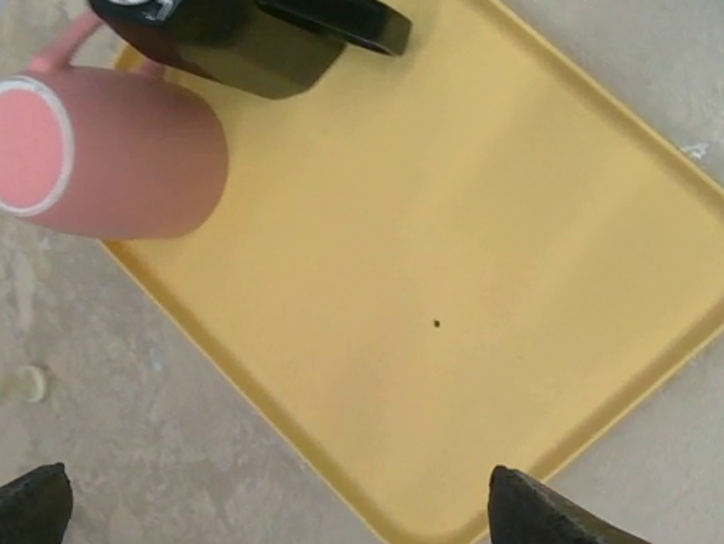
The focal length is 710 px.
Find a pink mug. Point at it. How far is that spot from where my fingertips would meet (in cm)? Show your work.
Where the fingertips would meet: pixel (278, 480), depth: about 14.8 cm
Pink mug: pixel (98, 143), depth: about 29.0 cm
Ahead = object depth - fingertip depth = 29.0 - 14.8 = 14.2 cm
Right of the fingertips: about -8.2 cm
Down from the fingertips: about -11.4 cm
Distance = sqrt(ahead^2 + right^2 + down^2) = sqrt(14.2^2 + (-8.2)^2 + (-11.4)^2) = 20.0 cm
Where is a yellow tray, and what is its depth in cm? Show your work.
Position in the image: (468, 258)
Edge pixels: (247, 395), (585, 74)
Apparent span = sqrt((585 - 247)^2 + (395 - 74)^2) = 466 px
Real span: about 22.4 cm
Depth = focal length * real span / apparent span = 710 * 22.4 / 466 = 34.1 cm
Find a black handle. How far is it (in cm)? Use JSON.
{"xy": [313, 2], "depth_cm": 26.9}
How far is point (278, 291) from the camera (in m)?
0.372
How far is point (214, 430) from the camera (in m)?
0.409
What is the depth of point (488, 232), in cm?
32.3
